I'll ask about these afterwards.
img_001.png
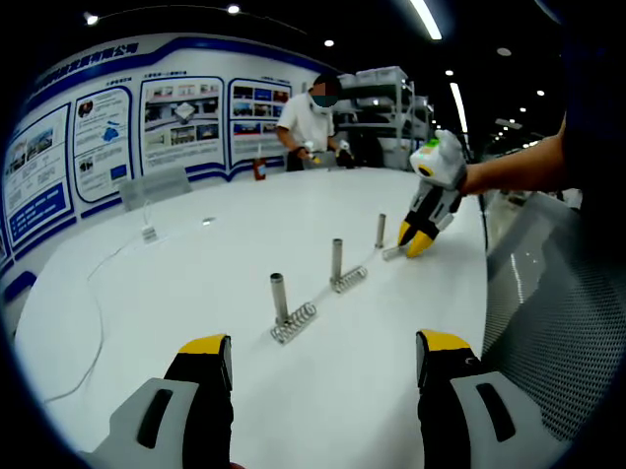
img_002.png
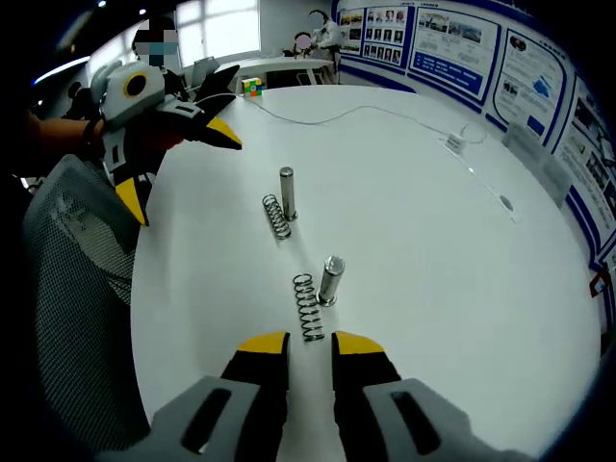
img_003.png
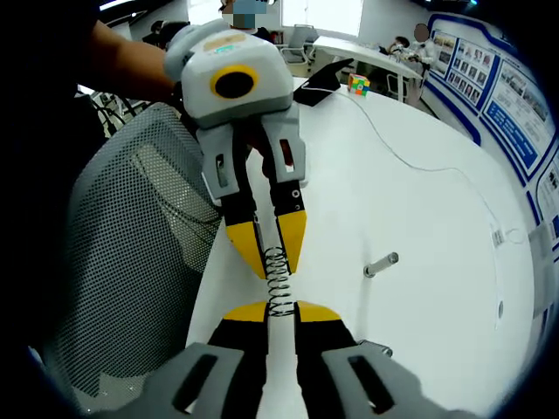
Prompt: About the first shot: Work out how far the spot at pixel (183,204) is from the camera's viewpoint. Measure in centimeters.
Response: About 69.1 cm.

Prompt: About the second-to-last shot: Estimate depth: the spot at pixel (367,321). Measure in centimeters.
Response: About 14.6 cm.

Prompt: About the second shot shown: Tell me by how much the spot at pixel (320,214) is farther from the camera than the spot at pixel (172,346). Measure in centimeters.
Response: Depth difference is 8.8 cm.

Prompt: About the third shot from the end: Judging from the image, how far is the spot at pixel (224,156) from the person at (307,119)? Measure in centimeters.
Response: 121.7 cm or so.

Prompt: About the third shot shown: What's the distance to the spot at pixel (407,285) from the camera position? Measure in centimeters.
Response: Looks like 18.6 cm.

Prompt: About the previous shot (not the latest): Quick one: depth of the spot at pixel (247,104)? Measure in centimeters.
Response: Close to 44.8 cm.

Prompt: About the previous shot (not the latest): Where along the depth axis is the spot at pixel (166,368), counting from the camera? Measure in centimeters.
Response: Looks like 11.0 cm.

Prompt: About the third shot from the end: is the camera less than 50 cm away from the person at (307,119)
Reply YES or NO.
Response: NO

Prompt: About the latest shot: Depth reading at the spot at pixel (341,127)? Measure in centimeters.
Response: Estimated at 34.3 cm.

